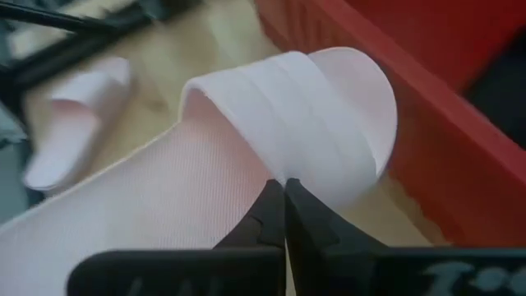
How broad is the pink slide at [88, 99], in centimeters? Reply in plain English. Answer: I'd estimate 9.2 centimeters.
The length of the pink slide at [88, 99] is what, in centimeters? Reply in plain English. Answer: My estimate is 26.5 centimeters.
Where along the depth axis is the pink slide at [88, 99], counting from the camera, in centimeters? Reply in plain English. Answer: Estimated at 43.1 centimeters.
